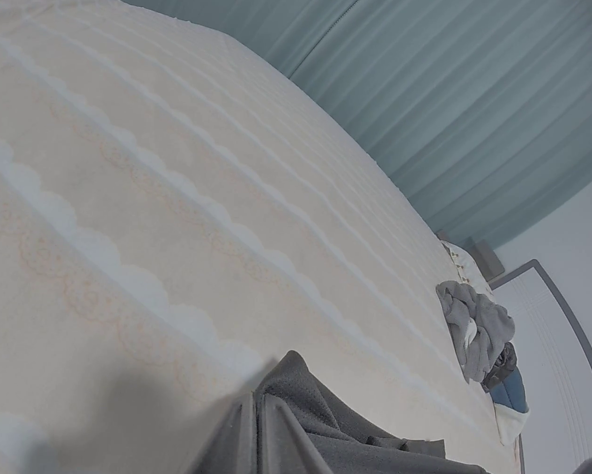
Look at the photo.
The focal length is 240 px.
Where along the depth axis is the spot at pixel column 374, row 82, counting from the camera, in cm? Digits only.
119
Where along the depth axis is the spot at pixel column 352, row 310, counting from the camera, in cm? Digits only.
20
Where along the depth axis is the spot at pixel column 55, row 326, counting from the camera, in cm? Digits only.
6
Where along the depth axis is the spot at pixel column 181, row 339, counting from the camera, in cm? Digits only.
9
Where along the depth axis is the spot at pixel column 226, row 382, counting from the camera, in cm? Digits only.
9
